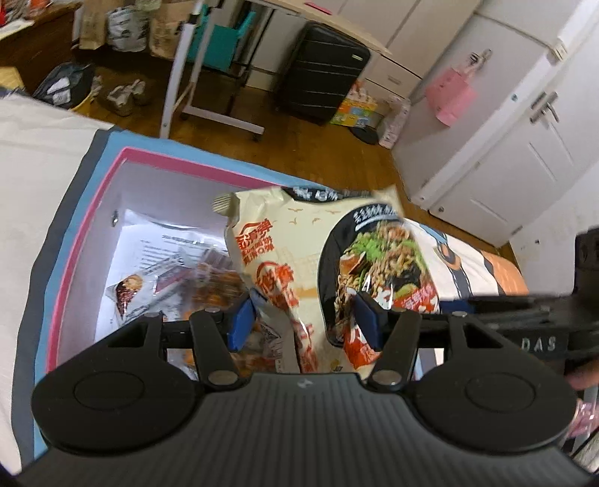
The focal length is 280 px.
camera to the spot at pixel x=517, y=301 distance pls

17.3 centimeters

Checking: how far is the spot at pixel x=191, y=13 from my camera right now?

49.7 centimeters

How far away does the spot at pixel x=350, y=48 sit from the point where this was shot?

111.1 centimeters

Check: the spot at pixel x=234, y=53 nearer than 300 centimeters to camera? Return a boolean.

True

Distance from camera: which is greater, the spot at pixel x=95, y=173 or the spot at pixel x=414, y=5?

The spot at pixel x=414, y=5

